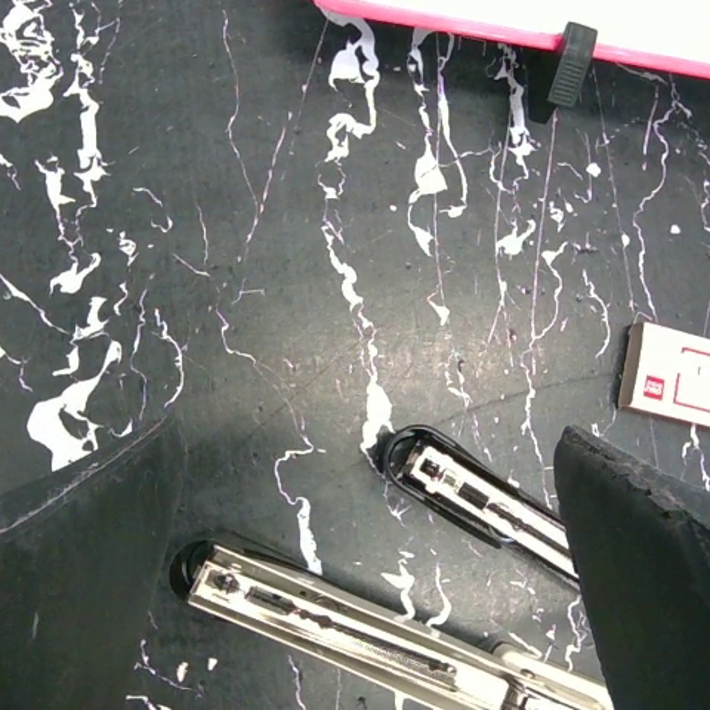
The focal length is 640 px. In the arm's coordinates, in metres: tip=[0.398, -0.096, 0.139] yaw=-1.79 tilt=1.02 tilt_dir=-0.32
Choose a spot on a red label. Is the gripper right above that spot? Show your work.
Red label: pixel (654, 388)
Where the gripper would land: (319, 441)
Gap right in the image ≈ 0.146 m
Gap up in the image ≈ 0.024 m
Image right, in the arm's axes = (cos(yaw), sin(yaw)) = (cos(-1.79), sin(-1.79)) = (-0.217, -0.976)
Image up, in the arm's axes = (-sin(yaw), cos(yaw)) = (0.976, -0.217)
Move = gap right · image right + gap up · image up = 0.146 · (-0.217, -0.976) + 0.024 · (0.976, -0.217) = (-0.008, -0.148) m
New position = tip + move = (0.398, -0.096) + (-0.008, -0.148) = (0.390, -0.244) m
Length of the move = √((-0.008)² + (-0.148)²) = 0.148 m
Lined up (within 0.02 m)? 0.148 ≥ 0.02, so no
